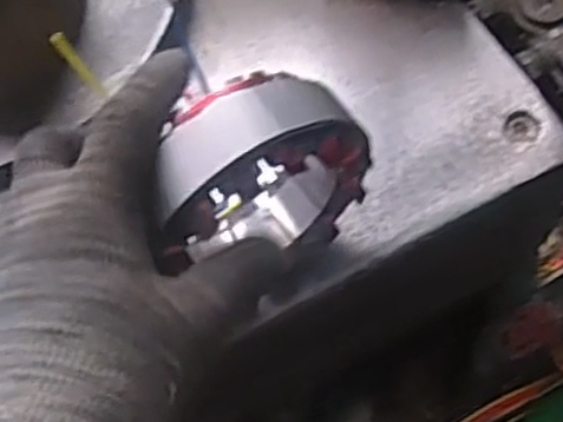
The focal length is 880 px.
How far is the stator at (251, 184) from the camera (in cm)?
37.7
